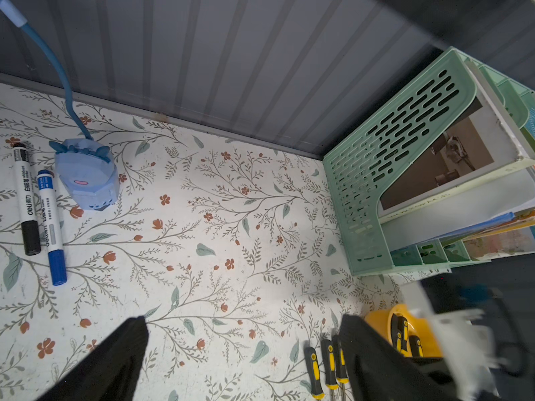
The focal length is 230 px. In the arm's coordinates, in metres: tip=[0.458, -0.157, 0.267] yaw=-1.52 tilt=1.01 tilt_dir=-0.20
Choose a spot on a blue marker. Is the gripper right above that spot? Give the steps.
Blue marker: pixel (45, 177)
Spot straight below the gripper: (170, 328)
Error right in the image: about -0.184 m
Error up in the image: about 0.162 m
Image right, in the arm's axes = (cos(yaw), sin(yaw)) = (cos(-1.52), sin(-1.52)) = (0.051, -0.999)
Image up, in the arm's axes = (-sin(yaw), cos(yaw)) = (0.999, 0.051)
Move = error right * image right + error up * image up = -0.184 * (0.051, -0.999) + 0.162 * (0.999, 0.051) = (0.152, 0.192) m
New position = tip + move = (0.458, -0.157) + (0.152, 0.192) = (0.610, 0.035) m
Length of the move = sqrt(0.152^2 + 0.192^2) = 0.245 m
Lined up (within 0.02 m)? 0.245 >= 0.02, so no
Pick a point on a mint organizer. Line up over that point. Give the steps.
Mint organizer: pixel (371, 157)
Spot straight below the gripper: (170, 328)
Error right in the image: about 0.307 m
Error up in the image: about 0.261 m
Image right, in the arm's axes = (cos(yaw), sin(yaw)) = (cos(-1.52), sin(-1.52)) = (0.051, -0.999)
Image up, in the arm's axes = (-sin(yaw), cos(yaw)) = (0.999, 0.051)
Move = error right * image right + error up * image up = 0.307 * (0.051, -0.999) + 0.261 * (0.999, 0.051) = (0.276, -0.293) m
New position = tip + move = (0.458, -0.157) + (0.276, -0.293) = (0.734, -0.450) m
Length of the move = sqrt(0.276^2 + (-0.293)^2) = 0.403 m
Lined up already (within 0.02 m)? 0.403 >= 0.02, so no
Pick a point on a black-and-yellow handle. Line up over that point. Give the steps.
Black-and-yellow handle: pixel (308, 351)
Spot straight below the gripper: (170, 328)
Error right in the image: about 0.207 m
Error up in the image: about -0.029 m
Image right, in the arm's axes = (cos(yaw), sin(yaw)) = (cos(-1.52), sin(-1.52)) = (0.051, -0.999)
Image up, in the arm's axes = (-sin(yaw), cos(yaw)) = (0.999, 0.051)
Move = error right * image right + error up * image up = 0.207 * (0.051, -0.999) + (-0.029) * (0.999, 0.051) = (-0.018, -0.208) m
New position = tip + move = (0.458, -0.157) + (-0.018, -0.208) = (0.440, -0.365) m
Length of the move = sqrt((-0.018)^2 + (-0.208)^2) = 0.209 m
Lined up already (within 0.02 m)? 0.209 >= 0.02, so no
